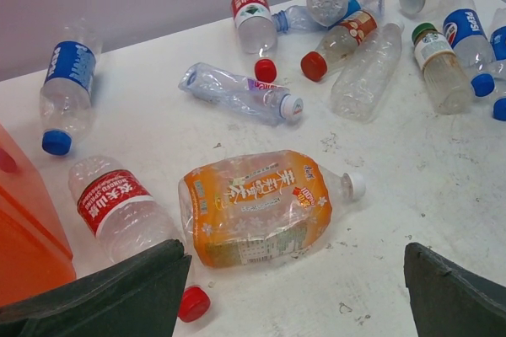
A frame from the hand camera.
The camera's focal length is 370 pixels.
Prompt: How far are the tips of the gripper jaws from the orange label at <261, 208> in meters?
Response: It measures 0.223 meters.

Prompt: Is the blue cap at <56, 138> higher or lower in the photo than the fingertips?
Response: In the photo, the blue cap at <56, 138> appears higher than the fingertips.

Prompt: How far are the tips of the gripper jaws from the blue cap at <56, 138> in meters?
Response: It measures 0.440 meters.

